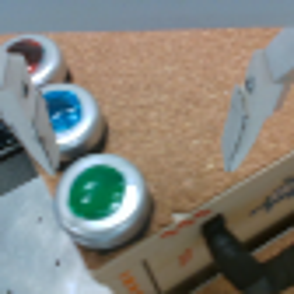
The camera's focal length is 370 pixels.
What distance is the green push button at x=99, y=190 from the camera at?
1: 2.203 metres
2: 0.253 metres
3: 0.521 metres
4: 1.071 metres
2
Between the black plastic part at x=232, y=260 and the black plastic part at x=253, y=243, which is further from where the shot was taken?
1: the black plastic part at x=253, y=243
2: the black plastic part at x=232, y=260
1
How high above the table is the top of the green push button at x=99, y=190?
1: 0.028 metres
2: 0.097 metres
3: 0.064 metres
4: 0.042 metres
4
